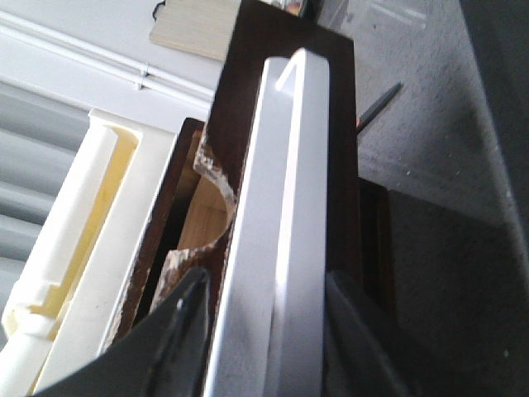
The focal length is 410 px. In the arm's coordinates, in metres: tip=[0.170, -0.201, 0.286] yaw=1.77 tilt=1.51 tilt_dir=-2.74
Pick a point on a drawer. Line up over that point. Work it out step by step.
Drawer: at (277, 208)
Where the gripper would land: (263, 297)
Offset right in the image ≈ 0.019 m
Offset up in the image ≈ 0.018 m
Image right, in the arm's axes = (cos(yaw), sin(yaw)) = (cos(1.77), sin(1.77)) = (-0.198, 0.980)
Image up, in the arm's axes = (-sin(yaw), cos(yaw)) = (-0.980, -0.198)
Move = offset right × image right + offset up × image up = 0.019 × (-0.198, 0.980) + 0.018 × (-0.980, -0.198) = (-0.021, 0.015) m
Target = tip + move = (0.170, -0.201) + (-0.021, 0.015) = (0.149, -0.186) m
Length of the move = √((-0.021)² + 0.015²) = 0.026 m
Lined up already (within 0.02 m)? 0.026 ≥ 0.02, so no
